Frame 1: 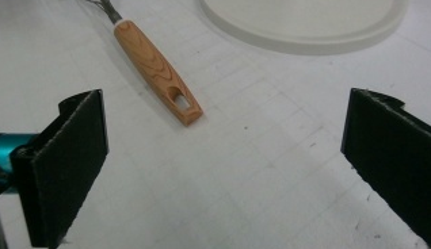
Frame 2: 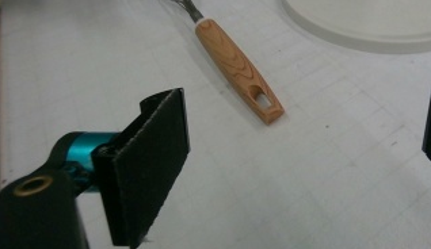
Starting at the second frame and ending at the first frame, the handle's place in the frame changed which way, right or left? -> left
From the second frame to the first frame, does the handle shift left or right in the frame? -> left
